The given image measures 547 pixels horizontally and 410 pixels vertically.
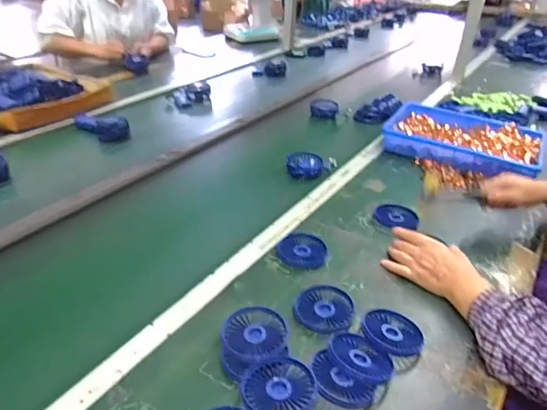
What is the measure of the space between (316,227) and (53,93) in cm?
92.0

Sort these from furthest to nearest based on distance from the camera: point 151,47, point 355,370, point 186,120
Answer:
point 151,47 → point 186,120 → point 355,370

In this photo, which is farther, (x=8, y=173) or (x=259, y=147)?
(x=259, y=147)

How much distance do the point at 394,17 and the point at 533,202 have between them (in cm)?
216.6

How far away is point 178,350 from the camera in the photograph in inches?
22.83

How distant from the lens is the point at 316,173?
102.4 centimetres

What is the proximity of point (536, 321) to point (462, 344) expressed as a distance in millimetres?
102

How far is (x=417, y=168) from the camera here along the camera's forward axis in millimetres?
1061

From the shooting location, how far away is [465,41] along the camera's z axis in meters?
1.650

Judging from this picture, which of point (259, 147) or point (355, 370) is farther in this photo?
point (259, 147)

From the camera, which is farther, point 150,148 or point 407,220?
point 150,148

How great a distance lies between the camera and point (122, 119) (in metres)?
1.160

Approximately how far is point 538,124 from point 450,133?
37.7 cm

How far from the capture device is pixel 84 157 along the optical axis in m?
1.116

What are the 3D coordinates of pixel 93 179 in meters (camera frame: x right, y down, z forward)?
(-0.432, -0.061, 1.061)

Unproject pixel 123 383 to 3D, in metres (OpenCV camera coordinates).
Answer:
(-0.184, 0.218, 0.539)

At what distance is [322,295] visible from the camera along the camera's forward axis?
0.657 metres

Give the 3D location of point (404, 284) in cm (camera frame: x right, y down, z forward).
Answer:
(21.2, 12.8, 71.4)

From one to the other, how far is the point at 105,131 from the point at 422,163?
2.653ft

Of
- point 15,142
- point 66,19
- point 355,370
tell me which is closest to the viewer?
point 355,370

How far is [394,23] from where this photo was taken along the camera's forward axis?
2.609 m

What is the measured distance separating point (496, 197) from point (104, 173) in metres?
0.873

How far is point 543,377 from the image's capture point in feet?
1.725
